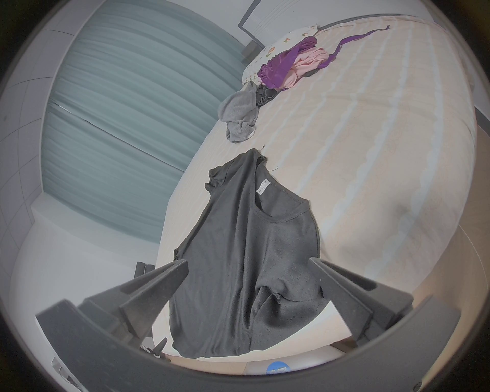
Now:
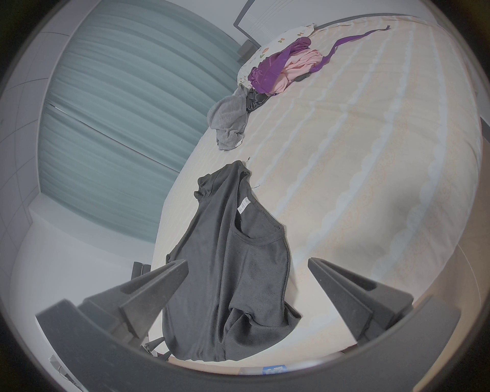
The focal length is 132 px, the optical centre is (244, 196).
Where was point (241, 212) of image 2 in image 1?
[261, 193]
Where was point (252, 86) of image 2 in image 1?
[261, 82]
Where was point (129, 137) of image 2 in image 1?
[134, 136]
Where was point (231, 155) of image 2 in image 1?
[243, 146]
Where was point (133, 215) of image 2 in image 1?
[137, 214]
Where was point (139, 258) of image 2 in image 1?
[142, 258]
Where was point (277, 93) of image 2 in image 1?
[287, 87]
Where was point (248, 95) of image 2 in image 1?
[258, 90]
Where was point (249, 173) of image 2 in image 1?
[266, 158]
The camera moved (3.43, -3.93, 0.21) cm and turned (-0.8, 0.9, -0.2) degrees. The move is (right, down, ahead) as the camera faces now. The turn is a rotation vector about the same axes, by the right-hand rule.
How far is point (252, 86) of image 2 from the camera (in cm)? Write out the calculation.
Same point in image 1: (261, 82)
Lens distortion: too large to triangulate
Depth ≈ 42.2 cm
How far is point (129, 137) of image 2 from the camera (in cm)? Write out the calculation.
Same point in image 1: (134, 136)
Lens distortion: too large to triangulate
Depth ≈ 115.9 cm
